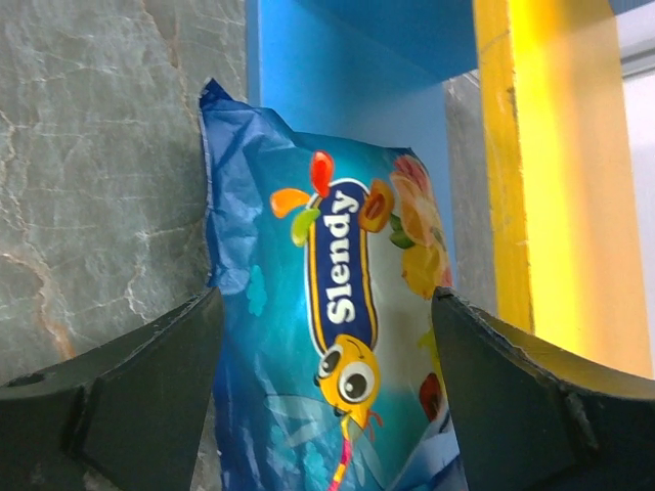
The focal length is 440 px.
Forward distance along the tool axis, fingertips to the bag at pixel (325, 237)? Answer: 39 millimeters
Determine whether the gripper is lined up with the bag at pixel (325, 237) to a tolerance of 40 millimeters. Reply YES or NO. Answer: YES
